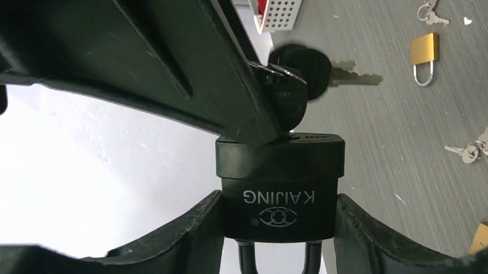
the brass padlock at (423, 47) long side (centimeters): 6
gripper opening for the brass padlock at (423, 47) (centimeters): 3
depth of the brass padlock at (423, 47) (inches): 14
